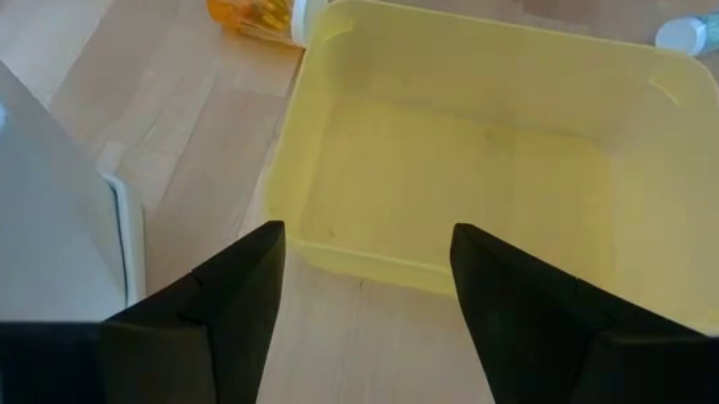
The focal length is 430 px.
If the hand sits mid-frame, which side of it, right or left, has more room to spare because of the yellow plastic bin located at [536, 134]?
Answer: left
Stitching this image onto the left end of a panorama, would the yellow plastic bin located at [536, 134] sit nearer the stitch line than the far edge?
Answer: yes
